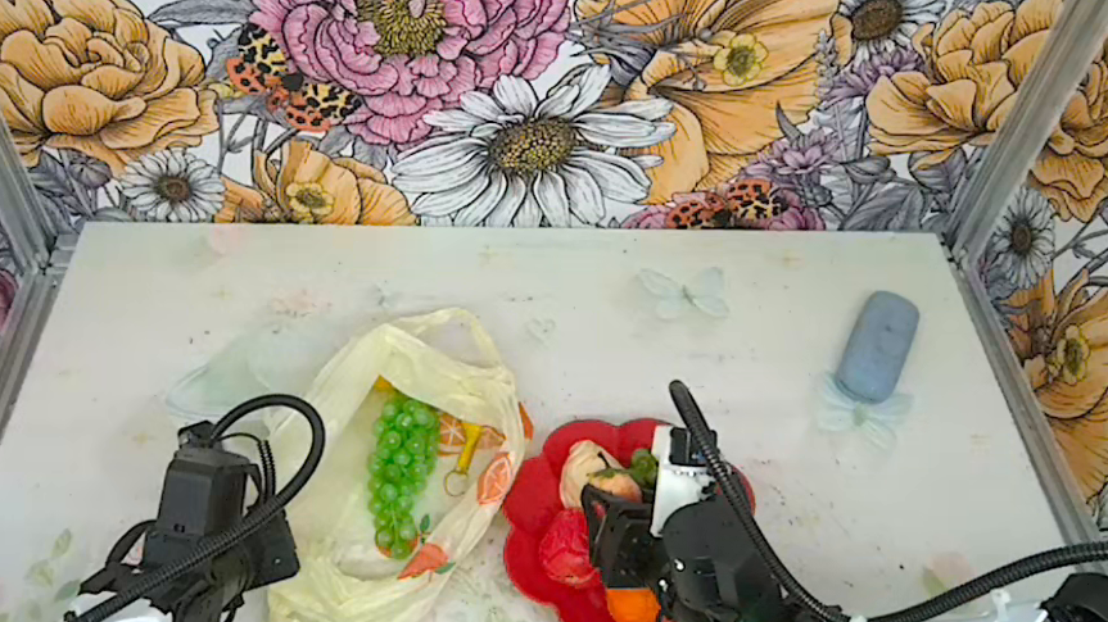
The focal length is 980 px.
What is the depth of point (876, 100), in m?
1.13
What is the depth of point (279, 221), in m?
1.26
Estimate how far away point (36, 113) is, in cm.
113.1
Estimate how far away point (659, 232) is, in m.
1.28
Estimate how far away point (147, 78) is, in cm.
110.1
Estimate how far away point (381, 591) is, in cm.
87.2
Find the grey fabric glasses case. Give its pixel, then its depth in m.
(873, 359), 1.087 m
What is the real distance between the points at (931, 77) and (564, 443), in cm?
59.8
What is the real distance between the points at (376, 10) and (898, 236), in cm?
73.4
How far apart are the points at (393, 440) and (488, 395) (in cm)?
10.6
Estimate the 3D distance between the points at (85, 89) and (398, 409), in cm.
51.8
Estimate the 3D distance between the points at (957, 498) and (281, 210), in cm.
85.1
